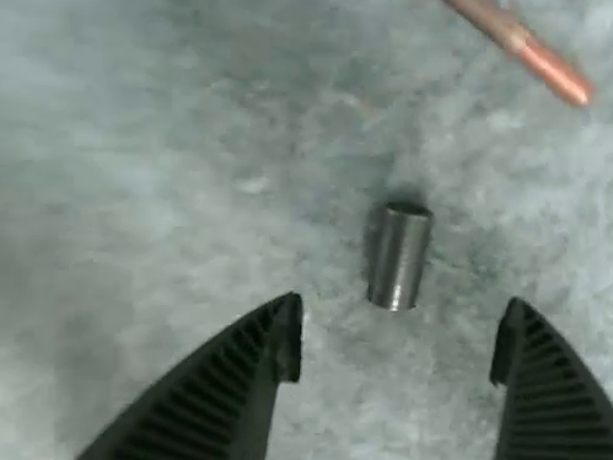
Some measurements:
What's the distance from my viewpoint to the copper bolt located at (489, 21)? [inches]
6 inches
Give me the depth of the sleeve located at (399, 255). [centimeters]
17 centimeters
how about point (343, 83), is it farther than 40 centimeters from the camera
no
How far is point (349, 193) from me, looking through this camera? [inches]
7 inches
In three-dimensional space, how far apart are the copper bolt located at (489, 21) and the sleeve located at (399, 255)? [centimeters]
8 centimeters
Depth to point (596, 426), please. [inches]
3 inches
